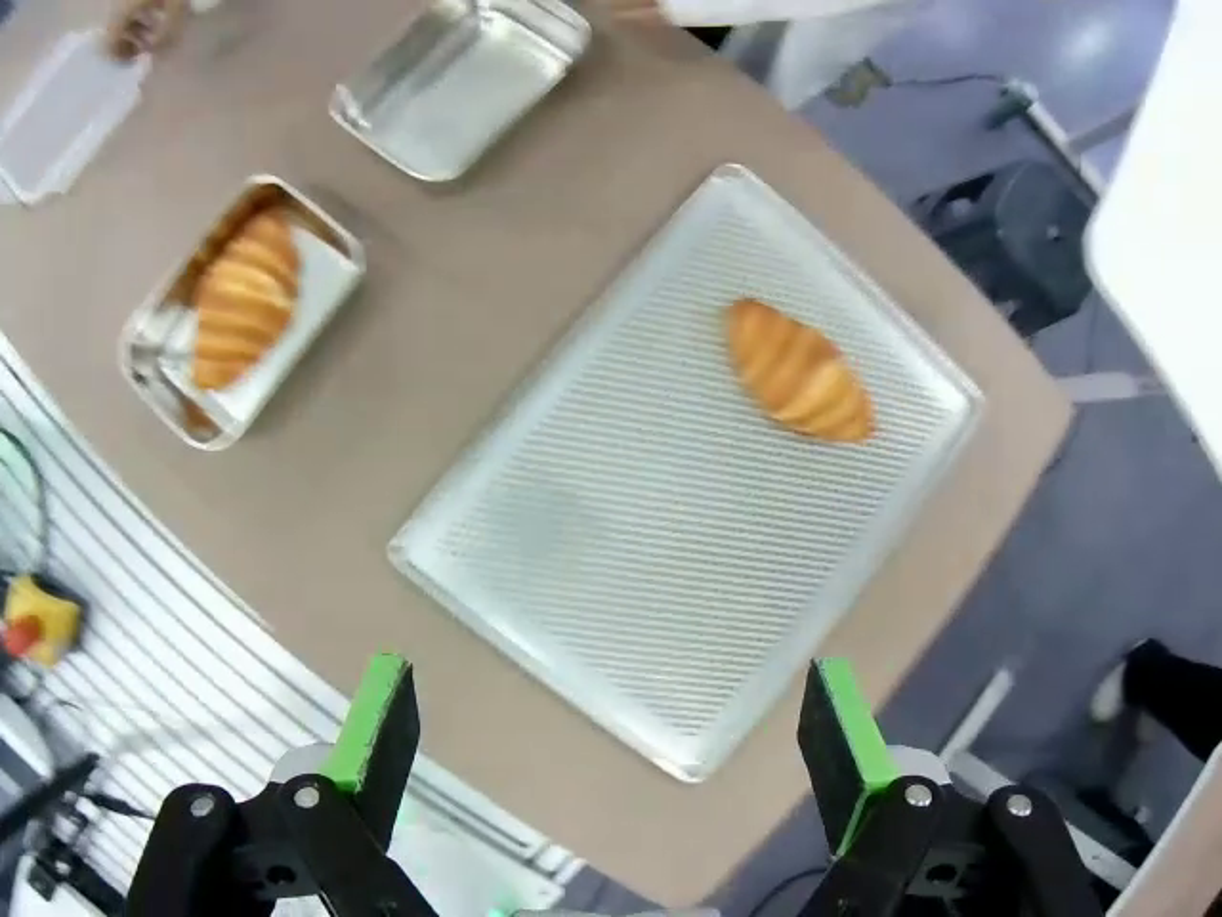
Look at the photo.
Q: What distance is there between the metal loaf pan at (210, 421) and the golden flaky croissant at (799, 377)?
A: ~441 millimeters
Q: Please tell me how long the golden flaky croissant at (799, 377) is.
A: ~143 millimeters
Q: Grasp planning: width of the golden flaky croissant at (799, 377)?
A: ~71 millimeters
